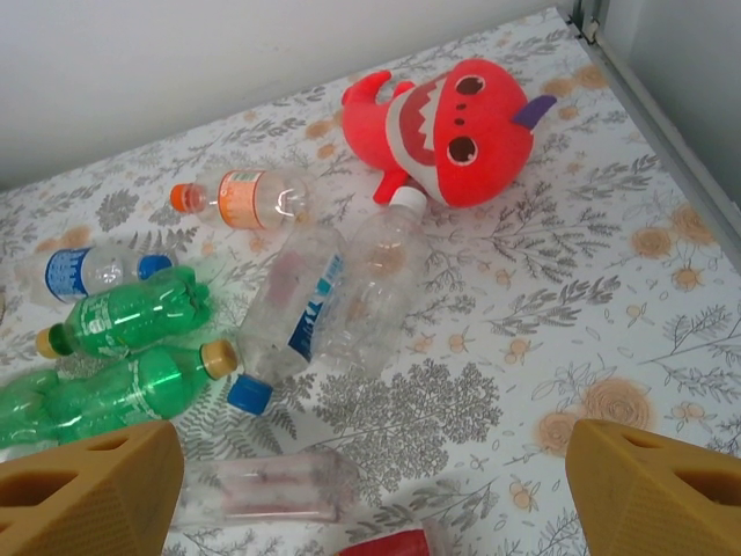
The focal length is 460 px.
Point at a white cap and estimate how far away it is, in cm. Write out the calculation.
Position in the image: (410, 197)
Edge pixels: (395, 193), (425, 207)
Size in the image = sqrt((425 - 395)^2 + (207 - 193)^2) = 33 px
Real size: about 2.9 cm
Distance from the camera = focal length * real size / size in the image = 460 * 2.9 / 33 = 40.4 cm
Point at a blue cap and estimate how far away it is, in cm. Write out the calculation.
Position in the image: (250, 394)
Edge pixels: (232, 387), (268, 402)
Size in the image = sqrt((268 - 232)^2 + (402 - 387)^2) = 39 px
Real size: about 3.0 cm
Distance from the camera = focal length * real size / size in the image = 460 * 3.0 / 39 = 35.4 cm
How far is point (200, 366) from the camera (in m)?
0.369
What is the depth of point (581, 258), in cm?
37.3
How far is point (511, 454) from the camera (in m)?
0.316
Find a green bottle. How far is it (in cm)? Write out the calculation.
Position in the image: (111, 323)
Edge pixels: (38, 351), (208, 289)
Size in the image = sqrt((208 - 38)^2 + (351 - 289)^2) = 181 px
Real size: about 16.3 cm
Distance from the camera = focal length * real size / size in the image = 460 * 16.3 / 181 = 41.4 cm
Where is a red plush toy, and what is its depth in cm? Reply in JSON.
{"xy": [454, 132], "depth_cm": 36.1}
